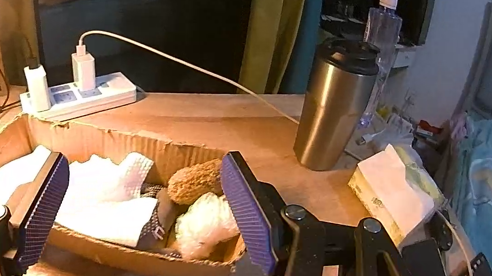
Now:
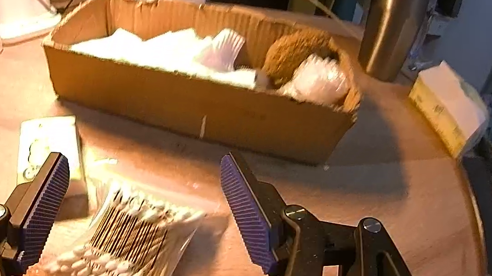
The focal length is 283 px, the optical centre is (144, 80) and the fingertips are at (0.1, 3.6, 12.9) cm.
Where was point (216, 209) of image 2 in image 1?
out of view
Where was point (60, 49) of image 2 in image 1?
out of view
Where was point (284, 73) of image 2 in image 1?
[184, 204]
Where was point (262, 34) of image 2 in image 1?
[169, 156]
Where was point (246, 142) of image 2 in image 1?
[140, 271]
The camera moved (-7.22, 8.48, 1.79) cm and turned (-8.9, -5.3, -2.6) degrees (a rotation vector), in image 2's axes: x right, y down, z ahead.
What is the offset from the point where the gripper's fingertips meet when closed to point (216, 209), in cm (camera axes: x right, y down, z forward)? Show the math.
Same point in image 1: out of view, so can't triangulate
Depth ≈ 17.8 cm
Right of the camera ≈ 5.0 cm
Down from the camera ≈ 9.0 cm
From the fingertips = (right, down, depth) - fingertips = (5.0, 9.0, 17.8) - (0.1, 3.6, 12.9) = (4.9, 5.4, 4.9) cm
Between the fingers? no
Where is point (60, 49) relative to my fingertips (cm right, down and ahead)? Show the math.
Same point in image 1: out of view, so can't triangulate
Depth ≈ 21.9 cm
Right of the camera ≈ -6.7 cm
Down from the camera ≈ -2.5 cm
From the fingertips = (right, down, depth) - fingertips = (-6.7, -2.5, 21.9) - (0.1, 3.6, 12.9) = (-6.8, -6.1, 9.0) cm
Between the fingers? no
